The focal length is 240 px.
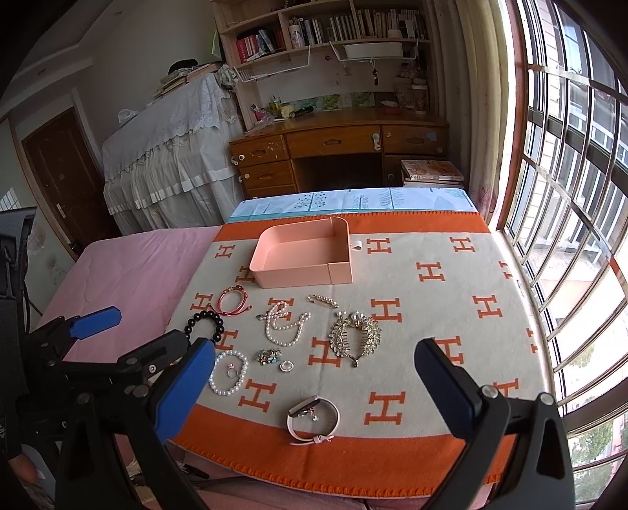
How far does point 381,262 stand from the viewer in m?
0.42

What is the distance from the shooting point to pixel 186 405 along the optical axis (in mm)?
76

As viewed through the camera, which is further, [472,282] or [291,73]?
[291,73]

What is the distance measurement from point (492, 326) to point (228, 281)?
0.48 metres

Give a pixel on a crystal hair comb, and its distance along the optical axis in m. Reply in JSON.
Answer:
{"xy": [355, 336], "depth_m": 0.333}

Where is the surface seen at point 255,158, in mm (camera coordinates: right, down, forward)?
(-334, -635, 1227)

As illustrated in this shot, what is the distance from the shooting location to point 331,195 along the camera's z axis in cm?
62.4

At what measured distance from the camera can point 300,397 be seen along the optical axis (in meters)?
0.28

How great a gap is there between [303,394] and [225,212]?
1.36 m

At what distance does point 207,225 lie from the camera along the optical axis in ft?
5.05

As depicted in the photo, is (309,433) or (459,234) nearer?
(309,433)

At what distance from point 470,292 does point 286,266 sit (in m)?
0.34

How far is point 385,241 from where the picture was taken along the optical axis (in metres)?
0.46

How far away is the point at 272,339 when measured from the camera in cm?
35.2

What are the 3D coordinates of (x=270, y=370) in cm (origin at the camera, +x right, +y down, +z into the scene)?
(-6.3, 14.4, 32.0)

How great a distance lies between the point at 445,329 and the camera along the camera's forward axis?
306mm

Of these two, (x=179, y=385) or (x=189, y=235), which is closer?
(x=179, y=385)

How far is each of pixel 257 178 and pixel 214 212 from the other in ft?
1.26

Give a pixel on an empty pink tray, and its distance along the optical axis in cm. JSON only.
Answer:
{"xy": [302, 252], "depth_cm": 47.9}

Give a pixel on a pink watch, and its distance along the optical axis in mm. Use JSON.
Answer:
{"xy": [314, 420], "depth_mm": 258}
